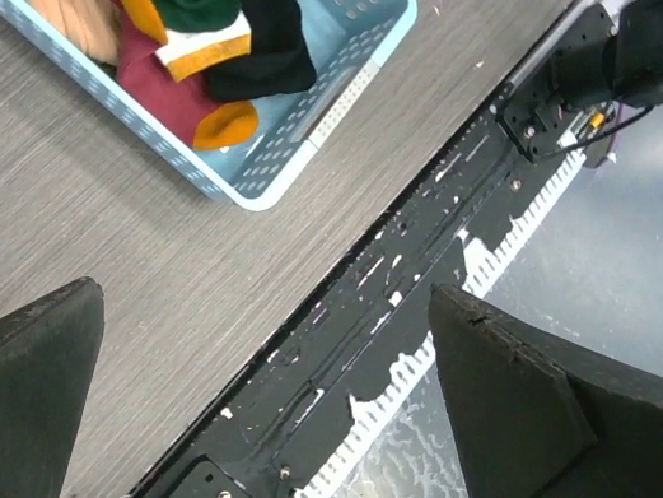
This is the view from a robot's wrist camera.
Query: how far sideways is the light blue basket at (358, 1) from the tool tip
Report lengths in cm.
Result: Should be 6.9 centimetres right.
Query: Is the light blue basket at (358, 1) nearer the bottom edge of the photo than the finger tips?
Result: No.
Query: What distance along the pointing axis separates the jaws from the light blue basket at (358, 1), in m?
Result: 0.323 metres more.
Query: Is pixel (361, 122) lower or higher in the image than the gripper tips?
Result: In the image, pixel (361, 122) appears higher than the gripper tips.
